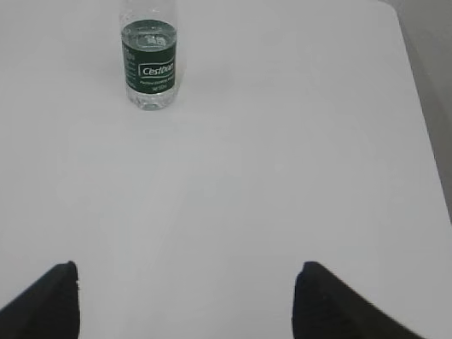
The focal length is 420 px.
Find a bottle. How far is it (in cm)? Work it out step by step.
Pixel: (147, 20)
Endpoints: (124, 55), (175, 55)
Span in the image = 175 - 124 = 51 px
True span ~ 5.4 cm
Distance from the camera = focal length * true span / span in the image = 420 * 5.4 / 51 = 44.5 cm
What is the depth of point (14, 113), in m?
0.481
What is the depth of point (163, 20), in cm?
42.0
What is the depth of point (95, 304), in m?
0.347
